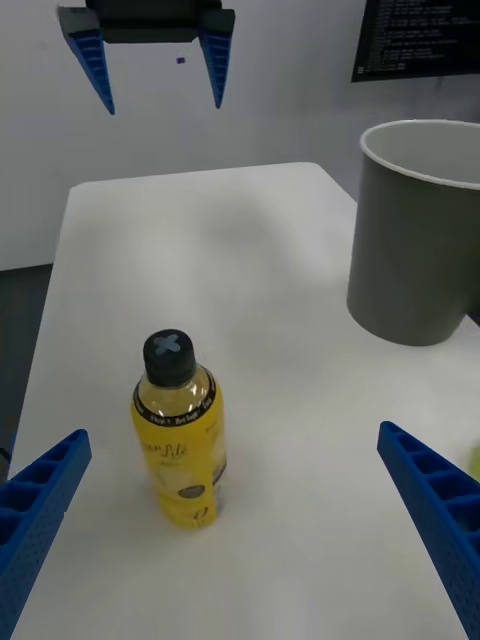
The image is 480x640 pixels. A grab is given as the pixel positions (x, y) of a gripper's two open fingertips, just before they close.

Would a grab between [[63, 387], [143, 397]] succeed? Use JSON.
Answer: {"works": false, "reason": "finger_hits_object"}

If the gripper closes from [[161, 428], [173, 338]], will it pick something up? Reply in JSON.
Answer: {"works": true}

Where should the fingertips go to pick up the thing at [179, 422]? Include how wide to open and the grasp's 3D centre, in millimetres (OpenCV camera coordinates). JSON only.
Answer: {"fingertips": [[109, 395], [236, 380]], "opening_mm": 79, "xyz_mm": [-39, 41, 247]}

